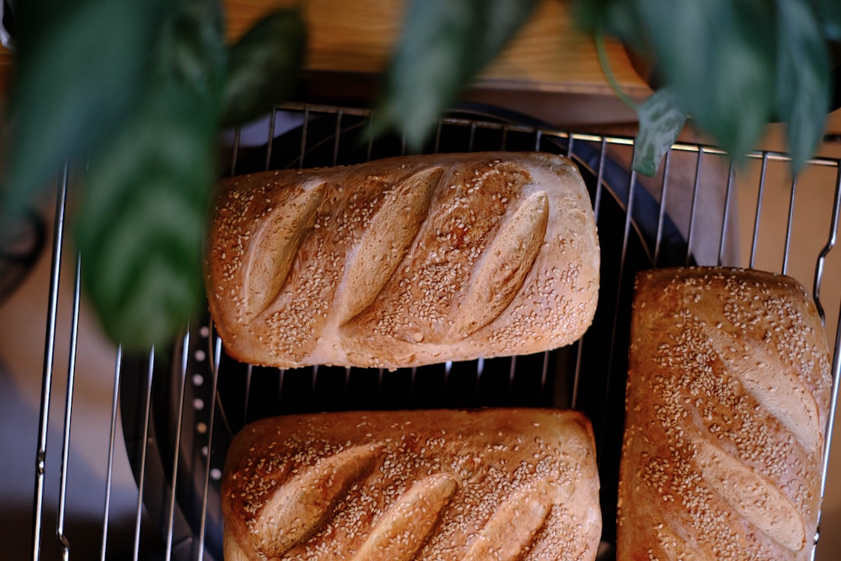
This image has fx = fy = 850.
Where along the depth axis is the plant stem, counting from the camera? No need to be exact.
415 mm.

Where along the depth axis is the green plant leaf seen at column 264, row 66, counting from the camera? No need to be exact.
365 mm.

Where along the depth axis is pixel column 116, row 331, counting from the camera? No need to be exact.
253 mm.

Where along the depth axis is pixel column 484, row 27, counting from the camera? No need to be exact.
260 mm.

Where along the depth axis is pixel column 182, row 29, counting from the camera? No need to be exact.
275 mm.

